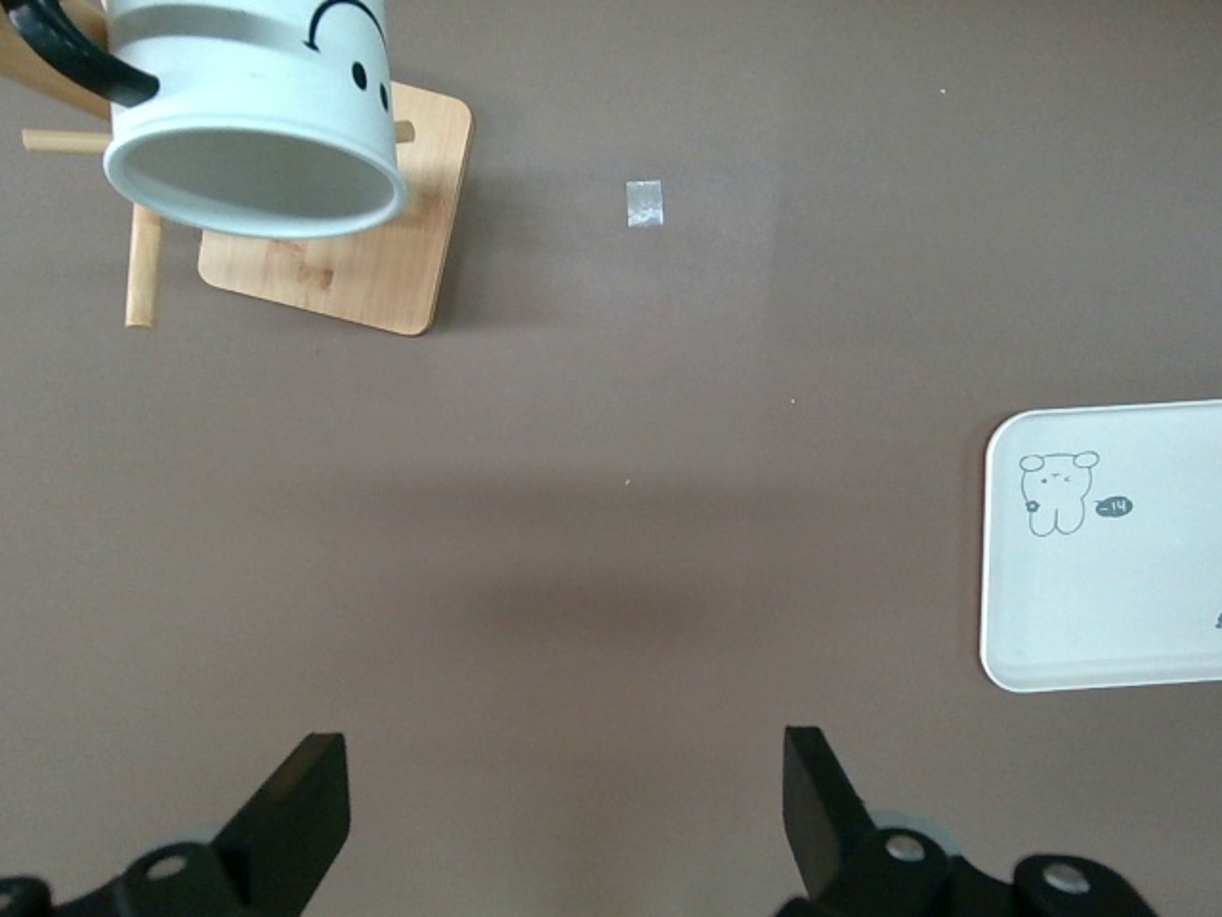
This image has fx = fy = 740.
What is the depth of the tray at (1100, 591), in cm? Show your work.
Physical size ≈ 21.9 cm
Opposite edges: (1100, 407), (1100, 686)
Size in pixels = 686 - 407 = 279 px
Distance from the camera = focal length × physical size / size in pixels = 740 × 21.9 / 279 = 58.1 cm
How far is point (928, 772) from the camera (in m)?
0.585
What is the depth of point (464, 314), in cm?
52.0
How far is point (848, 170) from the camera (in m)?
0.509
